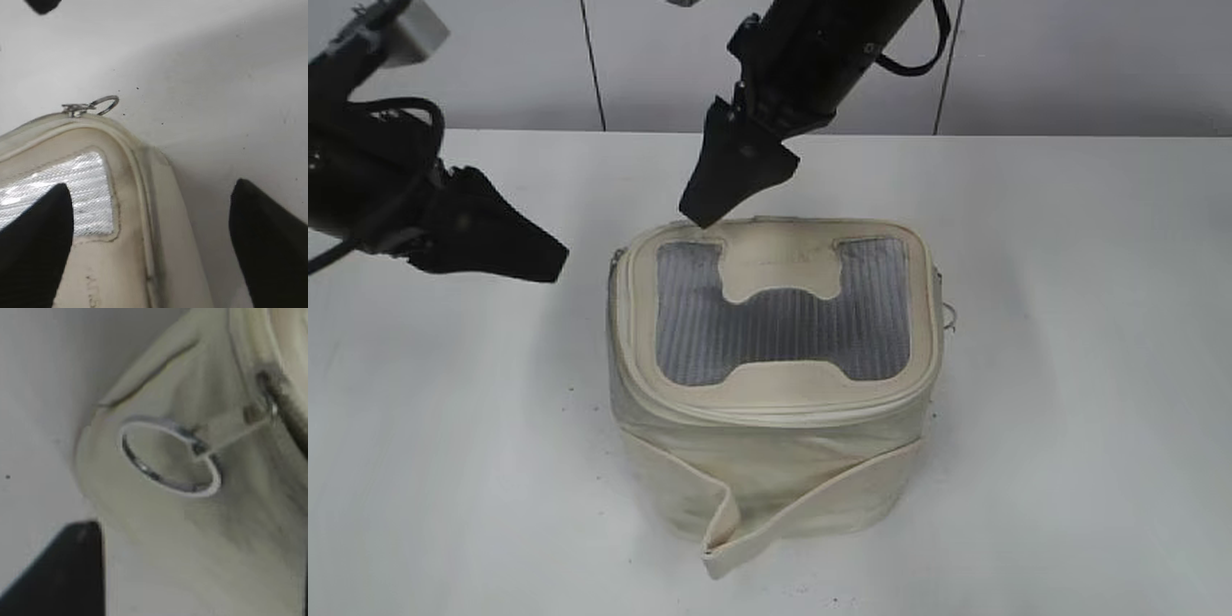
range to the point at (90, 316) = 30.2 centimeters
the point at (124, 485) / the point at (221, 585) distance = 4.8 centimeters
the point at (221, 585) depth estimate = 25.2 centimeters
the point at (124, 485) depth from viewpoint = 24.3 centimeters
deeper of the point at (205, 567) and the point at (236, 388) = the point at (205, 567)
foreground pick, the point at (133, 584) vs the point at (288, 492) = the point at (288, 492)
